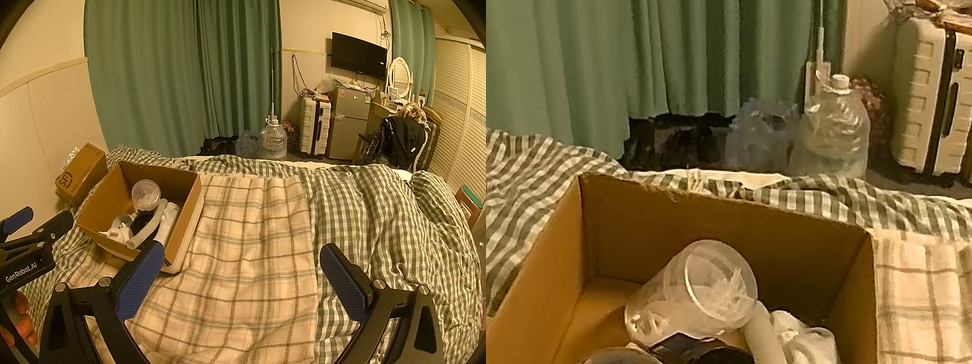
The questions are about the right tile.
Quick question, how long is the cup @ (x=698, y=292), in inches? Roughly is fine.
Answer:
4 in.
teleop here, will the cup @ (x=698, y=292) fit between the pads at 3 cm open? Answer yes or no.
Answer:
No.
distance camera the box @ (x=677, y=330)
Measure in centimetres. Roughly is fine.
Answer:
34 cm.
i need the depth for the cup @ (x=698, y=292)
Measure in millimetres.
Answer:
326 mm.
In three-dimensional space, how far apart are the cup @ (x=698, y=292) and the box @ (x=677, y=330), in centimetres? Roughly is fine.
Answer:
3 cm.
